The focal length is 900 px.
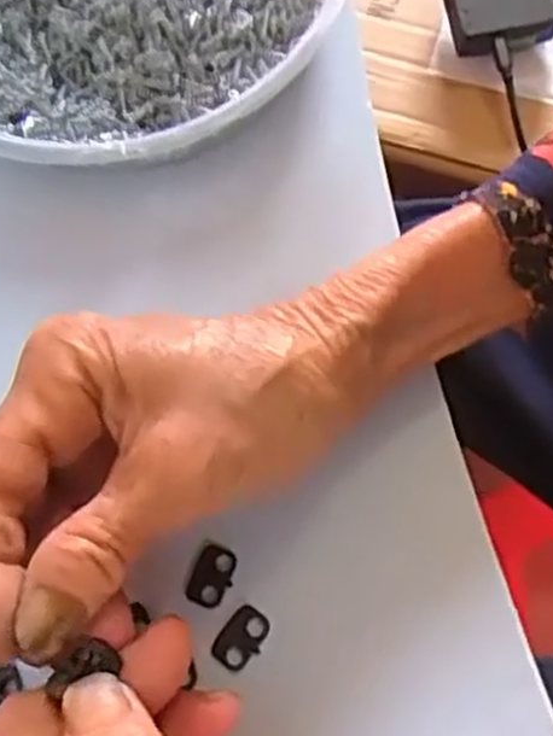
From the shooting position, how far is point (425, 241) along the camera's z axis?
266 millimetres

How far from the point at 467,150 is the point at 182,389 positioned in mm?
428

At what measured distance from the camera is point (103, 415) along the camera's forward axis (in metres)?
0.245

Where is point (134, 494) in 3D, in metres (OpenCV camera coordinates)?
(-0.035, 0.031, 0.230)

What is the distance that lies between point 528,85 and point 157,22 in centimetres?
36.8

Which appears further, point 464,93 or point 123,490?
point 464,93

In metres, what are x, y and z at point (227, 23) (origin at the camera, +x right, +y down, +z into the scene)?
(-0.018, -0.128, 0.329)

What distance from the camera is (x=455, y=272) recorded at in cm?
26.9

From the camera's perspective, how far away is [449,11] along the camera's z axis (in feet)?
2.054

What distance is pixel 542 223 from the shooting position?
0.893ft

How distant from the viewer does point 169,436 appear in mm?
230

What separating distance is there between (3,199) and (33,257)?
0.081 ft

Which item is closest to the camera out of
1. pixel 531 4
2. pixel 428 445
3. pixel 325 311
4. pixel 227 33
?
pixel 325 311

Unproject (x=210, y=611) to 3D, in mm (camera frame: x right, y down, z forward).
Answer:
(-20, 75, 286)

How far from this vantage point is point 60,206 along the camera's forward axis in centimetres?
33.2

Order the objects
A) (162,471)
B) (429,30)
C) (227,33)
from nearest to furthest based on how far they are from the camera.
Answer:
1. (162,471)
2. (227,33)
3. (429,30)

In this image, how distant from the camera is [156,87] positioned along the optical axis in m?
0.333

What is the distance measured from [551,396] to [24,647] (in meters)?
0.338

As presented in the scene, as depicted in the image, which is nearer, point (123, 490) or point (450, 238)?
point (123, 490)

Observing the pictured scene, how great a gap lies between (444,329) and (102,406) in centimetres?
10.5

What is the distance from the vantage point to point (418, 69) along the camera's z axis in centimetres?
63.3

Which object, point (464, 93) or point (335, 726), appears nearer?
point (335, 726)

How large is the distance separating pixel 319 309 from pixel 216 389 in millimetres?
42
